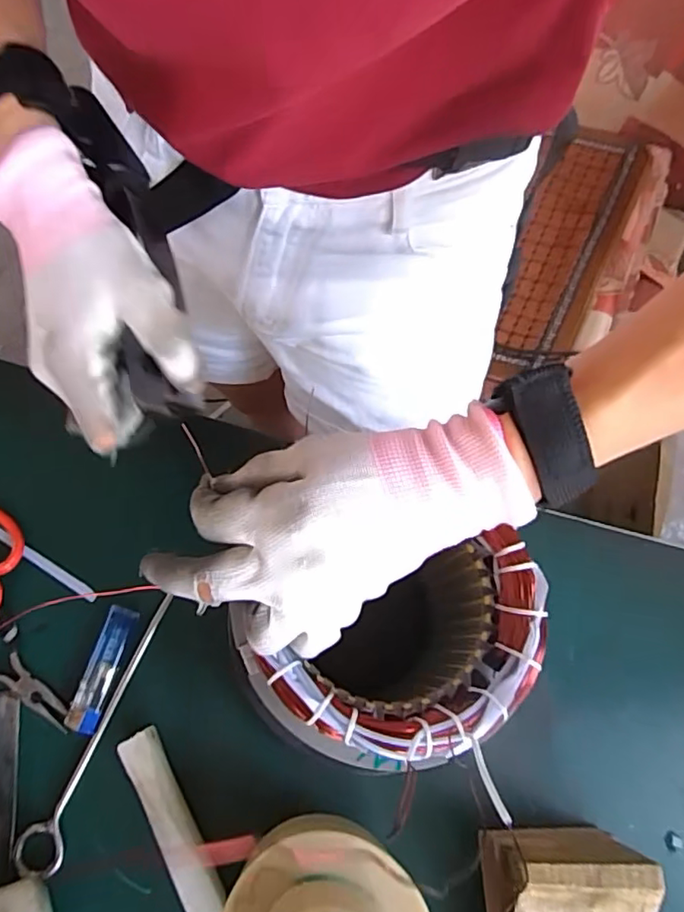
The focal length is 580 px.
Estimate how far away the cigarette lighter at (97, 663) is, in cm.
41.2
